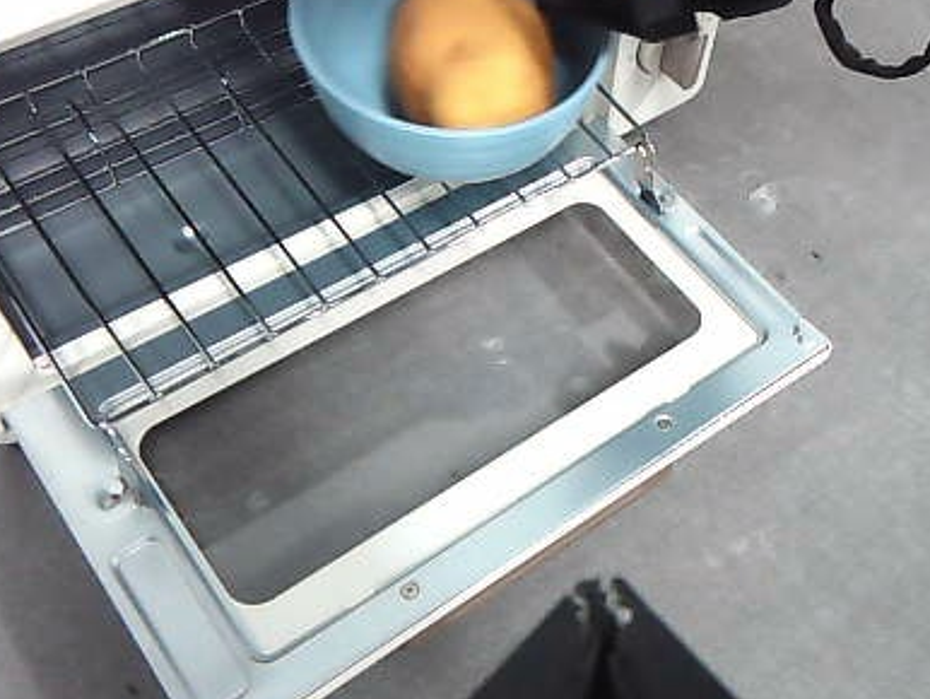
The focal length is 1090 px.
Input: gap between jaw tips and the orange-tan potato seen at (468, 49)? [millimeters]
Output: Distance is 353 millimeters.
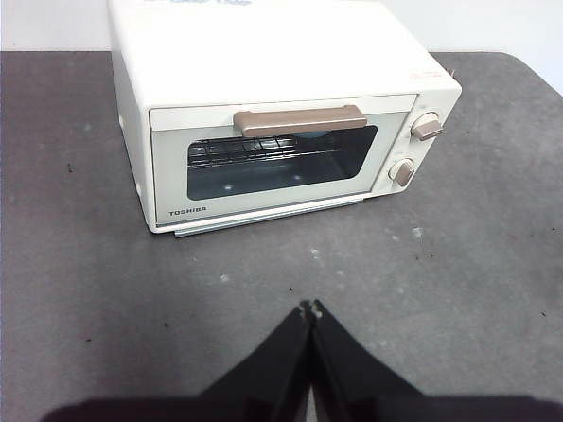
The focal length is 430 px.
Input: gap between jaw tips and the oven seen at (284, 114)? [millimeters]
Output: Distance is 326 millimeters.
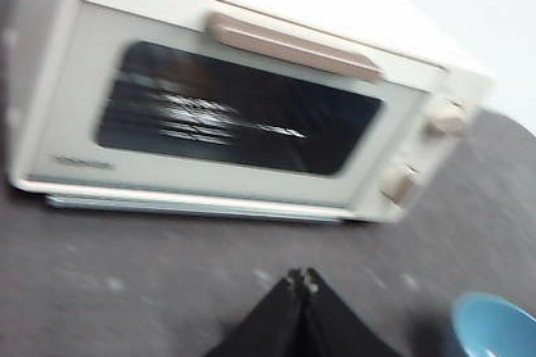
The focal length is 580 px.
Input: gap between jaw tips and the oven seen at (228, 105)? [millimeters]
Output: Distance is 323 millimeters.
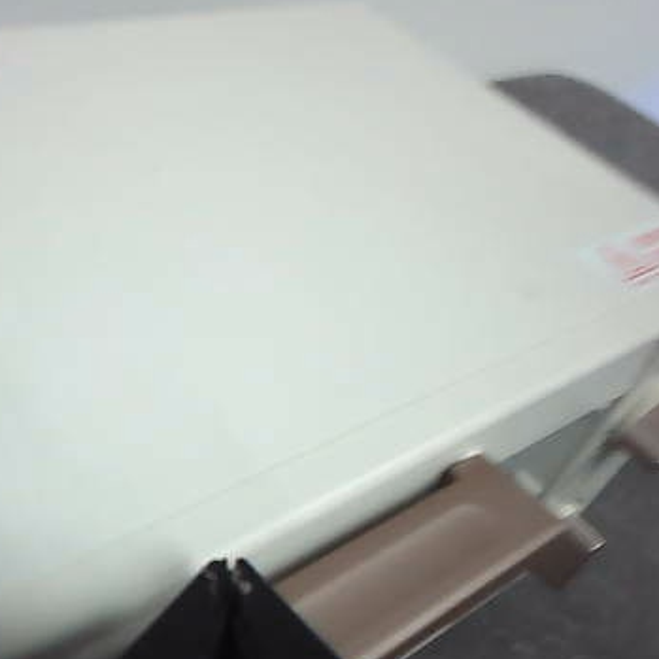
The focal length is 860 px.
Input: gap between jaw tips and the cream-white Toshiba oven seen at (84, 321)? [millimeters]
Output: Distance is 107 millimeters.
